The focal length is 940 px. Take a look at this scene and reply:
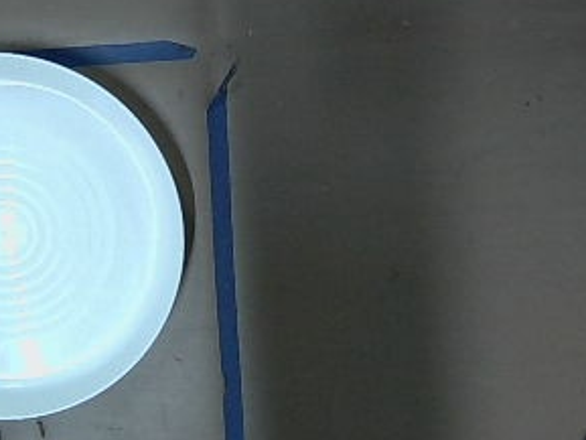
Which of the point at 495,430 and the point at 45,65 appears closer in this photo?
the point at 45,65

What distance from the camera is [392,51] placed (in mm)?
463

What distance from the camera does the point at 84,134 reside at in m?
0.457

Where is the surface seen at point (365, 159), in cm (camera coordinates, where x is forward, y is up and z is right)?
(47.4, 3.1, 3.6)

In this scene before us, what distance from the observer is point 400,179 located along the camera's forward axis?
477 millimetres

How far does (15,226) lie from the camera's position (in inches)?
18.26

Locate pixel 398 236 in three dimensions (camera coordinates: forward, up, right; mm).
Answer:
(483, -8, 53)

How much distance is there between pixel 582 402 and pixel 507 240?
0.095m

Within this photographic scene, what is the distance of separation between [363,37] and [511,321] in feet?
0.536

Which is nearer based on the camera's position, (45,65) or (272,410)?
(45,65)

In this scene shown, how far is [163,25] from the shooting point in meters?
0.454

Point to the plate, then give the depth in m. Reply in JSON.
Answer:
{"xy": [1, 238], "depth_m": 0.465}

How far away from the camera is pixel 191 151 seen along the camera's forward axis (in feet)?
1.534

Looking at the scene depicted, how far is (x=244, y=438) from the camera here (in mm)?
500

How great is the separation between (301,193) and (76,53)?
0.133 m

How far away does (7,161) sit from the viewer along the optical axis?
0.457 m

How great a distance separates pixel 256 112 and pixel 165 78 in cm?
4.9
